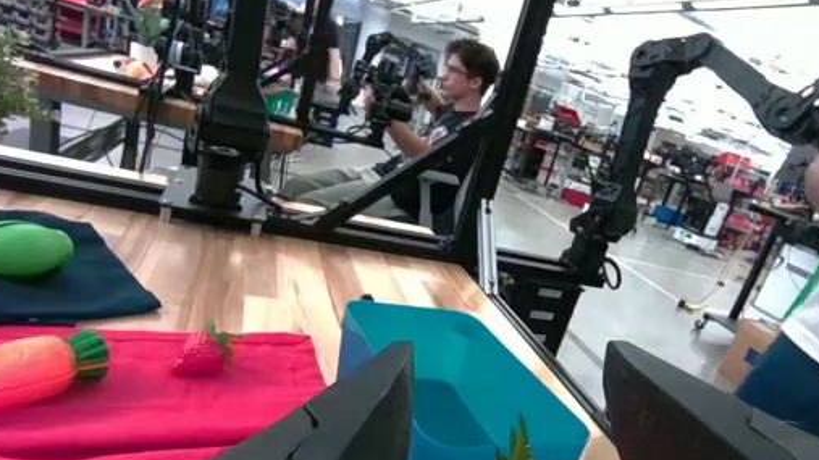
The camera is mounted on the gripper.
If we cropped this photo down to only its left half, would the strawberry located at (204, 359) still be in it?
Yes.
Which side edge of the frame is the strawberry located at (204, 359) closest to: left or right?
Left.
Which side edge, right or left, would the carrot located at (18, 372) leave the frame through if it took the longest horizontal path out?
Right.
